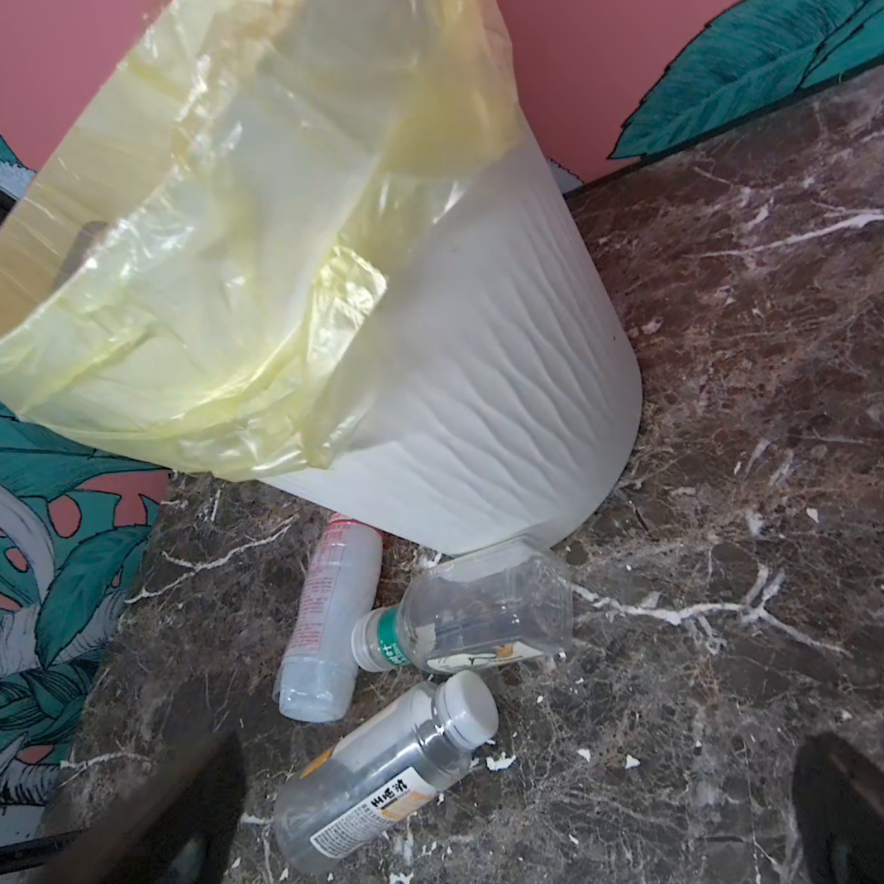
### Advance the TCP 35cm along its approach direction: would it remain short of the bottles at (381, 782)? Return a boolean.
false

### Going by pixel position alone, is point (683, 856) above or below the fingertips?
In the picture, point (683, 856) is below the fingertips.

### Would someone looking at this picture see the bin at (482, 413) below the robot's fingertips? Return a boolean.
False.

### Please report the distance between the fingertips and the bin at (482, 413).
18.6cm in a straight line.

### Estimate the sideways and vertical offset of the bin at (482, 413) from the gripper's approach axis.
Move 1.7cm to the left and 2.1cm down.

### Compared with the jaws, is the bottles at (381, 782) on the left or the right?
Left, I think.

